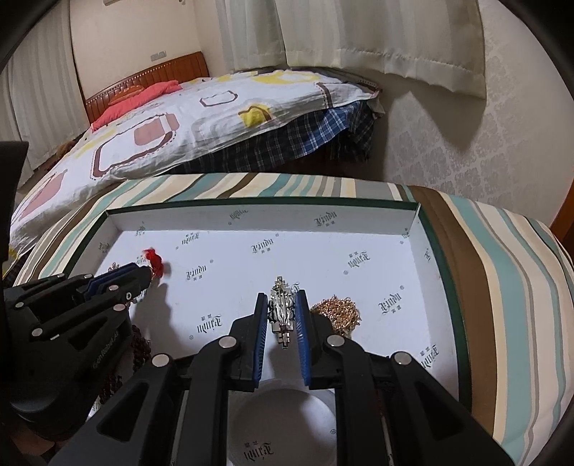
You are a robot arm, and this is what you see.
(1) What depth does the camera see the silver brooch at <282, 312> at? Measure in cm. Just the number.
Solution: 11.3
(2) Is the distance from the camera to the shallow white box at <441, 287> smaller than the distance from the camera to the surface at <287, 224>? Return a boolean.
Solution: true
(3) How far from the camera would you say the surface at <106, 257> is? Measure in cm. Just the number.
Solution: 19.8
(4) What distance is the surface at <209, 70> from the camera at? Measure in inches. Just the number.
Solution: 69.2
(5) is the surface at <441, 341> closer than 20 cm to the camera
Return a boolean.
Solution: true
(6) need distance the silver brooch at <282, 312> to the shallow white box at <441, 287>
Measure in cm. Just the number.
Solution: 10.2
